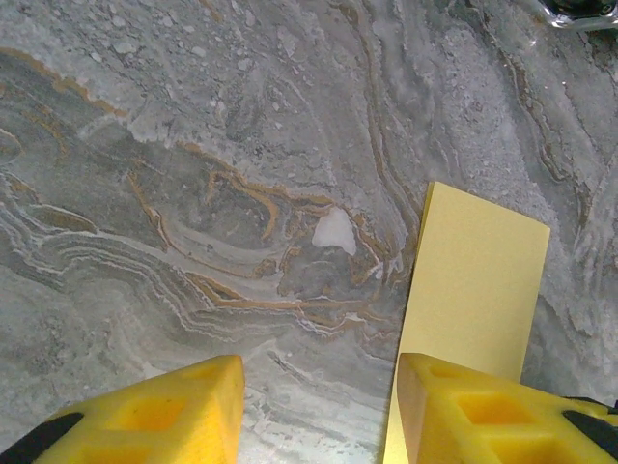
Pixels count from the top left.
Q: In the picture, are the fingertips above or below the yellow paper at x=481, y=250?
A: Below
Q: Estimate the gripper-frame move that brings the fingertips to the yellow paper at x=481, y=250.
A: 0.086 meters right, 0.024 meters down, 0.109 meters forward
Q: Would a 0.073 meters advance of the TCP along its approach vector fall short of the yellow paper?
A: Yes
